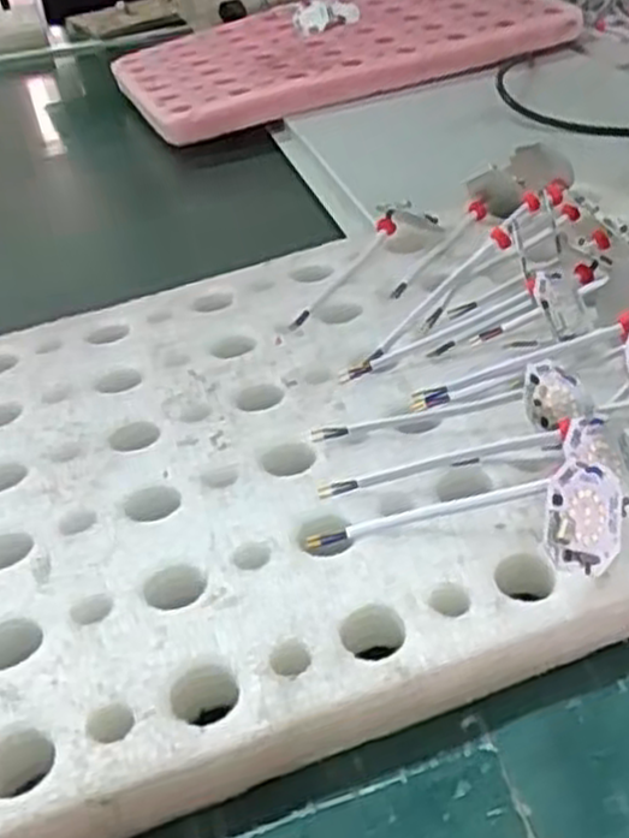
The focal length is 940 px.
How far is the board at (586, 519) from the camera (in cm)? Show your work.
Endpoints: (587, 463), (588, 576)
Physical size ≈ 4.8 cm
Size in the image = √((588 − 587)² + (576 − 463)²) = 113 px
Depth = focal length × physical size / size in the image = 940 × 4.8 / 113 = 39.9 cm
